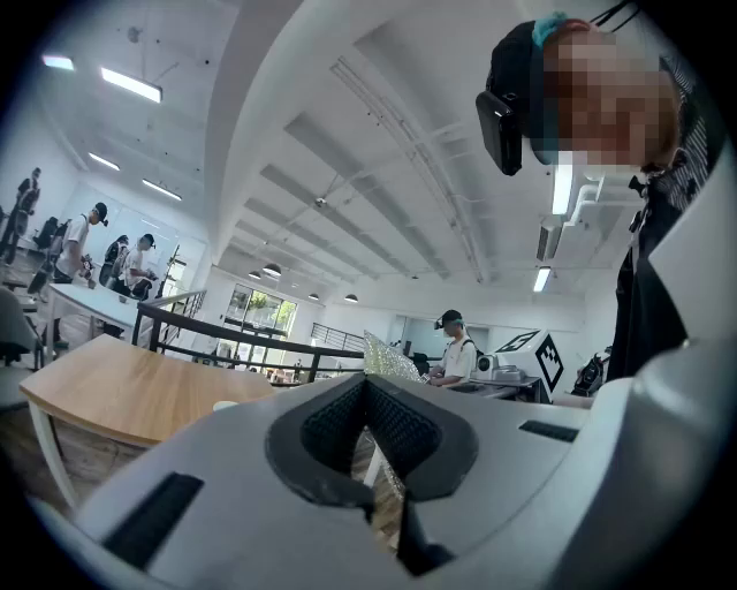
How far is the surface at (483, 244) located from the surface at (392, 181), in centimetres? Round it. 236
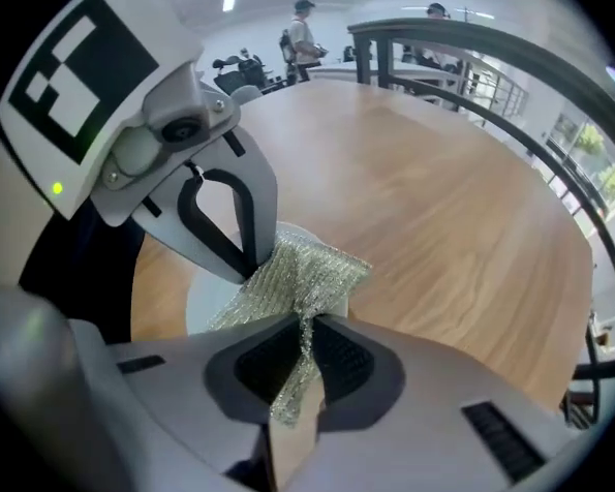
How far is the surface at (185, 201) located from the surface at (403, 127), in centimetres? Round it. 35
